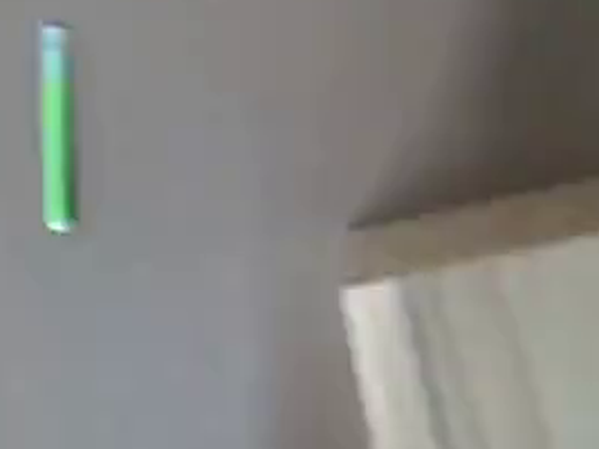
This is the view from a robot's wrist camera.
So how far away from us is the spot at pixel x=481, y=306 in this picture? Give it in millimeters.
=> About 375 millimeters.
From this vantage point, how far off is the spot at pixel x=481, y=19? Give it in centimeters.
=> 56.3 centimeters.
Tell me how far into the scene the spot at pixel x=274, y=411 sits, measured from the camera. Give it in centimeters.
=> 60.0 centimeters.
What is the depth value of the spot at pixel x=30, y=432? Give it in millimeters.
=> I'd say 613 millimeters.
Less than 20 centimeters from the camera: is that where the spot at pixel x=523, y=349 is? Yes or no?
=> No.
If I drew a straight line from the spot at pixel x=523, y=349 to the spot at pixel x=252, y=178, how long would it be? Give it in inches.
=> 10.2 inches
